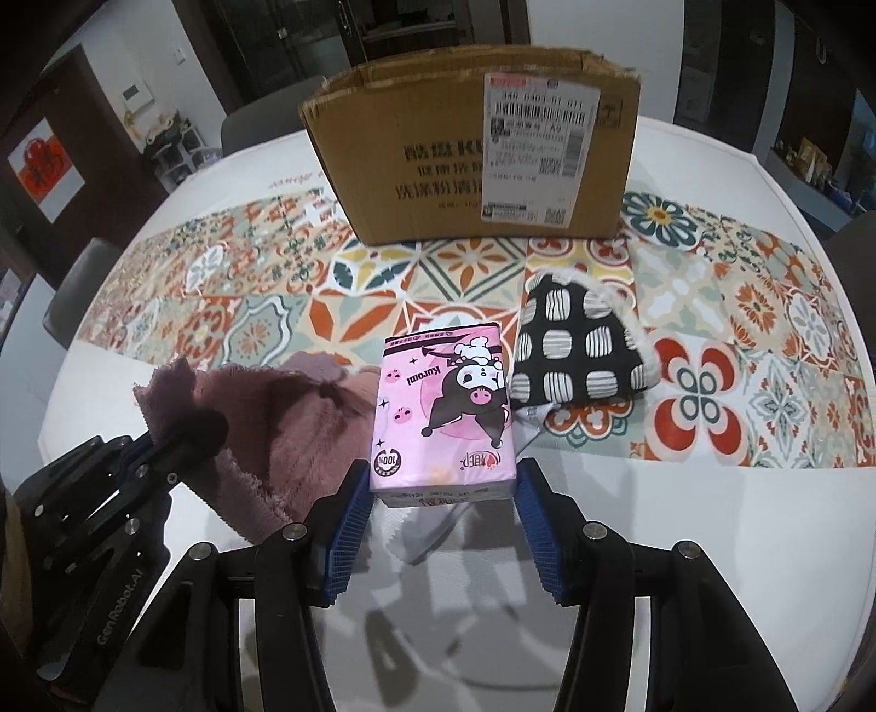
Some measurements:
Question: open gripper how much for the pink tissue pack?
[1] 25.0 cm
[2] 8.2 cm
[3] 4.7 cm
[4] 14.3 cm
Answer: 3

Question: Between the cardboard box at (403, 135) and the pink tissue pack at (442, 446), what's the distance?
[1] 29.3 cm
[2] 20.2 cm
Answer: 2

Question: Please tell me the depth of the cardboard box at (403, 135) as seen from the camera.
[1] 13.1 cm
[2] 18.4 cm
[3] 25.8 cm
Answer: 2

